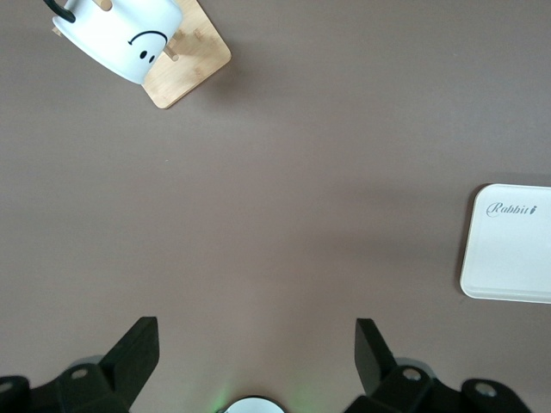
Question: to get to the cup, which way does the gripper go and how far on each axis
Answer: left by 0.132 m / up by 0.211 m / forward by 0.165 m

